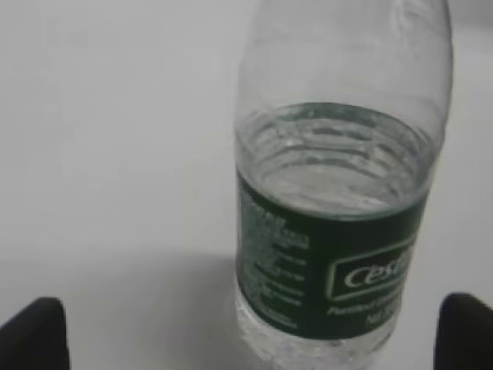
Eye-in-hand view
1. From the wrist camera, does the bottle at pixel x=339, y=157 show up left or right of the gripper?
Right
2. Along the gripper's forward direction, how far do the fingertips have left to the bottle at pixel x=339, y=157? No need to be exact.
0.04 metres
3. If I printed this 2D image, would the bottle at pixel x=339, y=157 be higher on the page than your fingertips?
Yes
